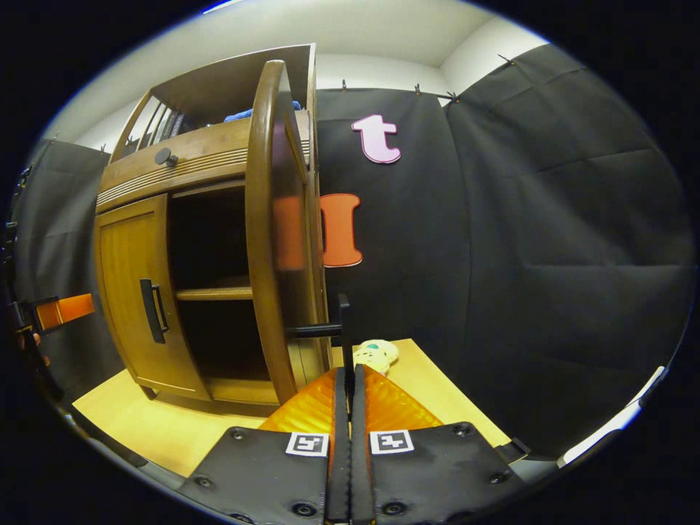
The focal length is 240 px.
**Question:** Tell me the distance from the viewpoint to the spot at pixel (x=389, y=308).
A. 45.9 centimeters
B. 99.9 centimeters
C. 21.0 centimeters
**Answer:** B

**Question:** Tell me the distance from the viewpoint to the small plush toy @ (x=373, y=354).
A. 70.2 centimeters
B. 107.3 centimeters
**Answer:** A

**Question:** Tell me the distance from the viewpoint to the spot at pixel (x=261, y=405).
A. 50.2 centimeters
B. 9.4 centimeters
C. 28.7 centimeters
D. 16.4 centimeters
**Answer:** A

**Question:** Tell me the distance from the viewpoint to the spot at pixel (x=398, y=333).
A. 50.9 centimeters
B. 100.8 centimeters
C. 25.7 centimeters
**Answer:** B

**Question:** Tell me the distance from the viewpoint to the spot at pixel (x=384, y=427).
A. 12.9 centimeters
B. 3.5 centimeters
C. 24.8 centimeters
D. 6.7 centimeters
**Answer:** D

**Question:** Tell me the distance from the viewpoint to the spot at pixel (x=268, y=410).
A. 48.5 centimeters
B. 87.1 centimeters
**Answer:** A

